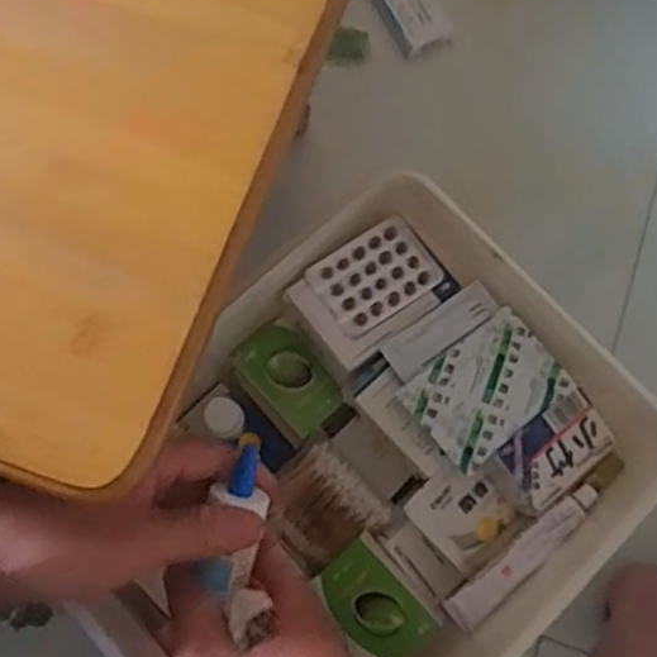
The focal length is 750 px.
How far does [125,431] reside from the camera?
286mm

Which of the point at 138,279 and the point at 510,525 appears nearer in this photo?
the point at 138,279

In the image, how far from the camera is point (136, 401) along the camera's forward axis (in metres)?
0.289

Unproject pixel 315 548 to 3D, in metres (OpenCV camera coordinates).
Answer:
(-0.009, 0.161, 0.545)

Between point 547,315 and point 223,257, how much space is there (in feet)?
0.824

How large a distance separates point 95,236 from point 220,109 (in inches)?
3.02

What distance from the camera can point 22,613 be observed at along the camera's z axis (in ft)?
2.381

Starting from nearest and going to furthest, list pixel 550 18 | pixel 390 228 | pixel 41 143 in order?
pixel 41 143, pixel 390 228, pixel 550 18

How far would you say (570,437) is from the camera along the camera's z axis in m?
0.495

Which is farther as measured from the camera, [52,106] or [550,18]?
[550,18]

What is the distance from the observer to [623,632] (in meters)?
0.661

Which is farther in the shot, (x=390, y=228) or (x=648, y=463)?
(x=390, y=228)

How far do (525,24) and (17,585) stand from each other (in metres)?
0.991

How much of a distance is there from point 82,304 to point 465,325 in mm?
274

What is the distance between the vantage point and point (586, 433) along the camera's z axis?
19.55 inches

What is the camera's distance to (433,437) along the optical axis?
0.475 m

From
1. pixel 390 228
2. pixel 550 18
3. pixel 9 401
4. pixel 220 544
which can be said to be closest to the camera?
pixel 9 401

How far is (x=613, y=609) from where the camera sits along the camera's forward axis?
0.699 m

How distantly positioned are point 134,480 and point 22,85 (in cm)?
17.9

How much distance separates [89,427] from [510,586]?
1.031ft

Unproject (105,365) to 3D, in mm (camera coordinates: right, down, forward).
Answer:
(-88, 15, 294)

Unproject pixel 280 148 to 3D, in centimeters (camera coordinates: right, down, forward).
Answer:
(-2.1, -7.8, 33.2)

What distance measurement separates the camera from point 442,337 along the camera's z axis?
1.628 ft
